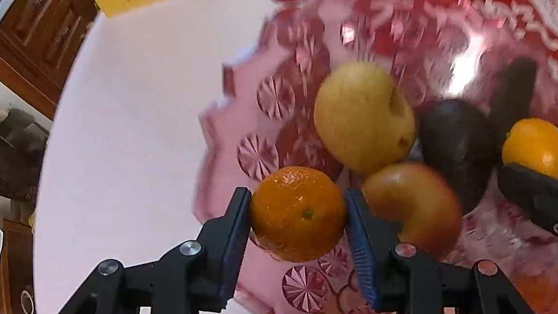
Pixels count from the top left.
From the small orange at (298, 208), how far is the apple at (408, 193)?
About 6.7 centimeters, straight-line.
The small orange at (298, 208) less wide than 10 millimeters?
no
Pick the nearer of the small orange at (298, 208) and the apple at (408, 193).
The small orange is nearer the lens.
